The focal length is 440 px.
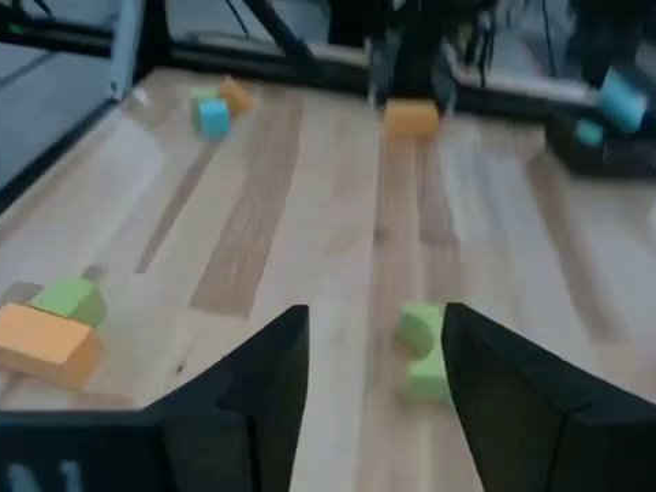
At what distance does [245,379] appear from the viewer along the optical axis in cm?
6.9

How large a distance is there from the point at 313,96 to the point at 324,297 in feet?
1.177

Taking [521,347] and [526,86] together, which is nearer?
[521,347]

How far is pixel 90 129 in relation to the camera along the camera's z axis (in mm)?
491

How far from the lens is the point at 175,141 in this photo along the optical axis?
0.491 metres

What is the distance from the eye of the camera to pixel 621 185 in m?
0.525

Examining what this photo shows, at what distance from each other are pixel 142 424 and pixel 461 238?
410 mm

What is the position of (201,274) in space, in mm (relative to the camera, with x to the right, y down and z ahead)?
(-100, 22, 356)

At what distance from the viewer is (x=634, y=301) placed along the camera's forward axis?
38.2 centimetres

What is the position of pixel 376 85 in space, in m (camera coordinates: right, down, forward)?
(0.067, -0.221, 0.615)

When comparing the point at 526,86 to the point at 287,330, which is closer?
the point at 287,330

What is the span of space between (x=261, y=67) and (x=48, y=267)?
0.405 m

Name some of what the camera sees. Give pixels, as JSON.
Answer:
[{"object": "green block", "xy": [418, 347]}]

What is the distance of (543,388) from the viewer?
2.54 inches

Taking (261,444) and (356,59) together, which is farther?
(356,59)

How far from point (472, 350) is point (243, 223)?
1.111 feet

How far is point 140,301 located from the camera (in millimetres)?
330

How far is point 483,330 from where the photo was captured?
8.8cm
